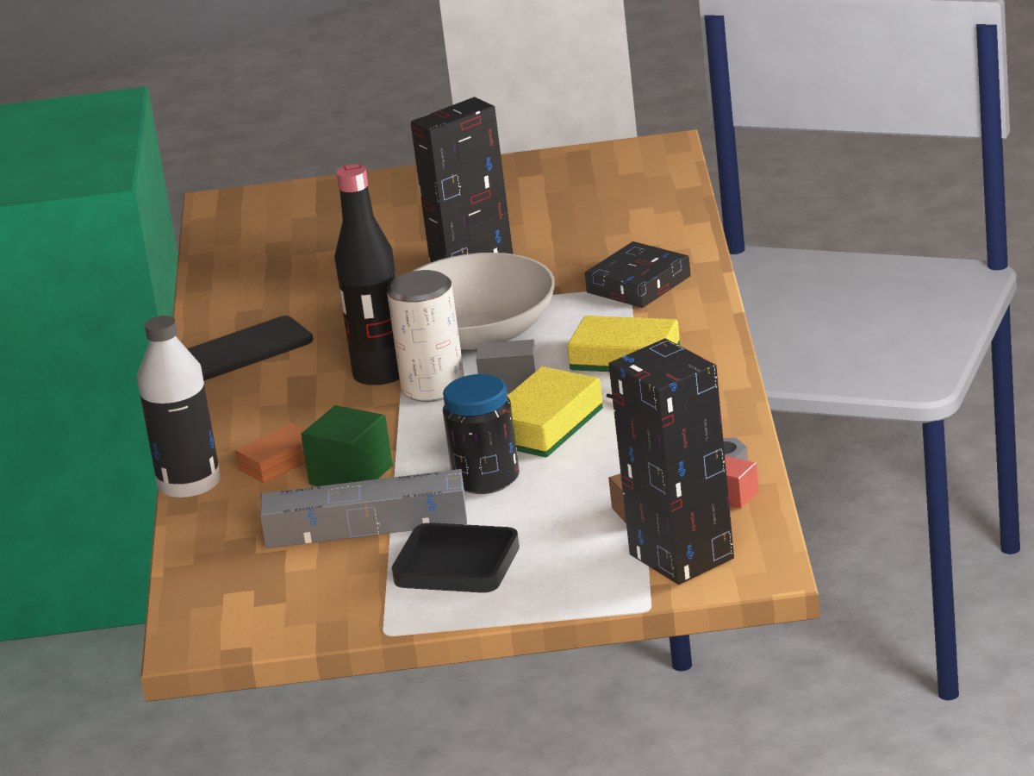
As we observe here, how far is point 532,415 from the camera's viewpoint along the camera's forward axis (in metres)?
3.173

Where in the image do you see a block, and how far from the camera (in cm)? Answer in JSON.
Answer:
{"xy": [507, 361], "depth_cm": 327.4}

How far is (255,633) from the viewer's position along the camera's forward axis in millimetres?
2944

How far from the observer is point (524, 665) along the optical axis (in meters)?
4.549

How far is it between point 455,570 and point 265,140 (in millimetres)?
3391

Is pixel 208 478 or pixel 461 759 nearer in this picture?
pixel 208 478

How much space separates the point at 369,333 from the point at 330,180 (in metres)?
0.538

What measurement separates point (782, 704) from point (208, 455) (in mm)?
1433

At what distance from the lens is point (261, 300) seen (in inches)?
139.73

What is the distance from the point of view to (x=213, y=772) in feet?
14.438

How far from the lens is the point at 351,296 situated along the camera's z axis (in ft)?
10.814

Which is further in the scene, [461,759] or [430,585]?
[461,759]

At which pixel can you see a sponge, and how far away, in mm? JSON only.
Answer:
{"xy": [615, 339], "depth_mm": 3305}

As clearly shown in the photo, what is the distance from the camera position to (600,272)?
345.6 cm

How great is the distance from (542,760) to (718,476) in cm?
149.1

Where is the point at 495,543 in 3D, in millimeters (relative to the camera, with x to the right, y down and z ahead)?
(-21, 146, 3028)

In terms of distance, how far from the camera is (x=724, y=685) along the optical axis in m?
4.447

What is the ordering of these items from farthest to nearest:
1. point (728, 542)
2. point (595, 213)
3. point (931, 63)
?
point (931, 63), point (595, 213), point (728, 542)

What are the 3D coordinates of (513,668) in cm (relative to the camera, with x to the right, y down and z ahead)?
(-0.4, 39.5, 454.4)
